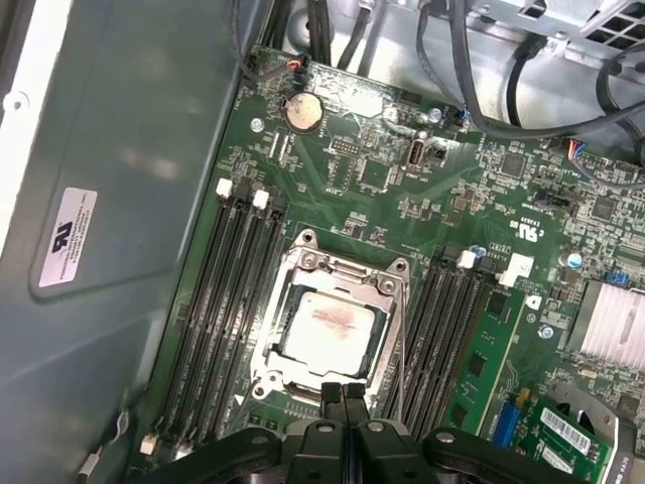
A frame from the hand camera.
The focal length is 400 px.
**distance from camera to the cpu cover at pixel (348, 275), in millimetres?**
224 mm, roughly.

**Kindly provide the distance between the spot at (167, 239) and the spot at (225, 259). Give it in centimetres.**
approx 4 cm

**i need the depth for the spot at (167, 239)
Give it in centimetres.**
20 cm, roughly.

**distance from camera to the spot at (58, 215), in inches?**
Estimated at 4 in.

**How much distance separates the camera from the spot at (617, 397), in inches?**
I'd say 9 in.

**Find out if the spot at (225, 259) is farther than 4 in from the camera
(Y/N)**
Y.

